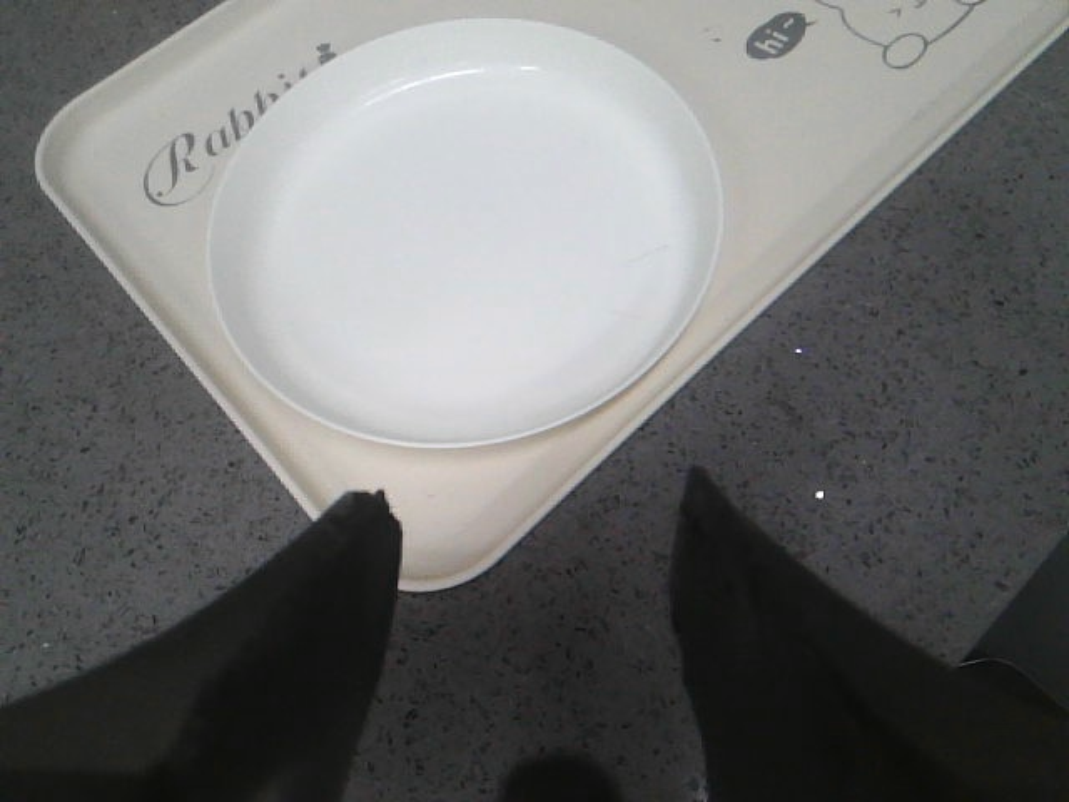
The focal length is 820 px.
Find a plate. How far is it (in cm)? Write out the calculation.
Position in the image: (465, 226)
Edge pixels: (209, 233), (720, 233)
Span in pixels = 720 − 209 = 511 px
Real span ≈ 18.3 cm
Distance from the camera = focal length × real span / span in pixels = 820 × 18.3 / 511 = 29.4 cm
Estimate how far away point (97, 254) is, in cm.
30.8
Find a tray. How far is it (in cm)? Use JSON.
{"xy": [822, 99], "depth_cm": 32.5}
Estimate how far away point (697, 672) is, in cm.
11.0
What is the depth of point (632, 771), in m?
0.228
